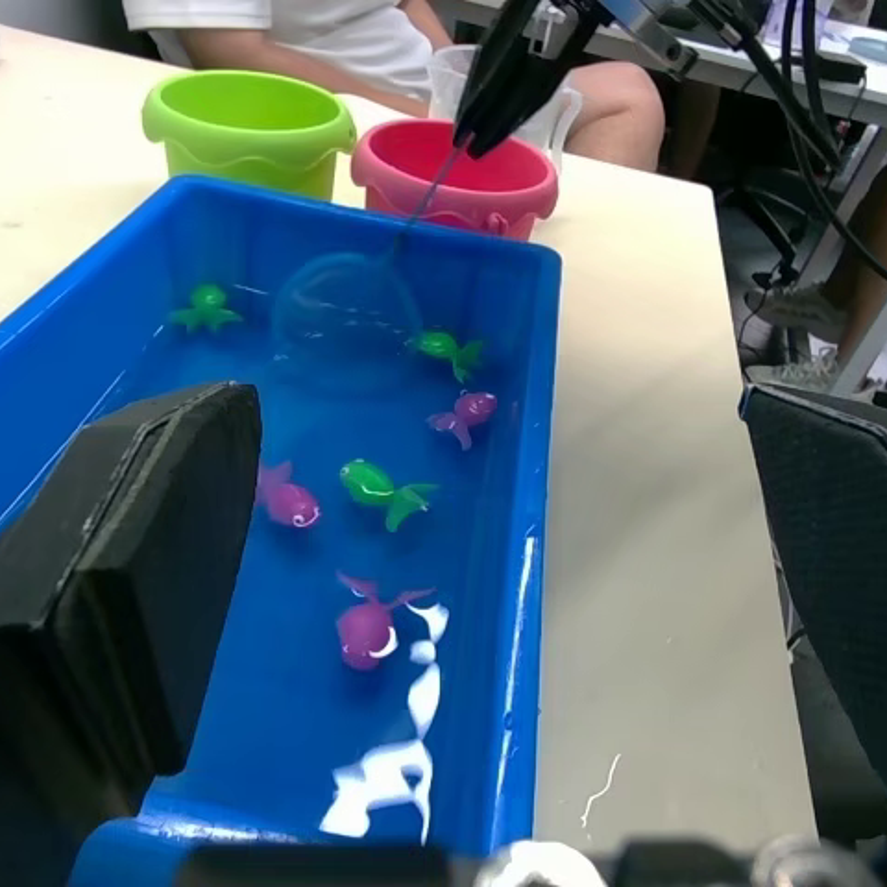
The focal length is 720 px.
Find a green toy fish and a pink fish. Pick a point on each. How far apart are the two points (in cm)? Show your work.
Green toy fish: at (435, 342), depth ≈ 35.2 cm
Pink fish: at (364, 627), depth ≈ 22.7 cm
Gap in the image plane ≈ 10.9 cm
Depth gap = 35.2 − 22.7 = 12.5 cm
Distance = √(gap in the image plane² + depth gap²) = √(10.9² + 12.5²) = 16.6 cm
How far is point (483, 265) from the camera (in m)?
0.33
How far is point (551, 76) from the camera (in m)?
0.33
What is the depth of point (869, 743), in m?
0.07
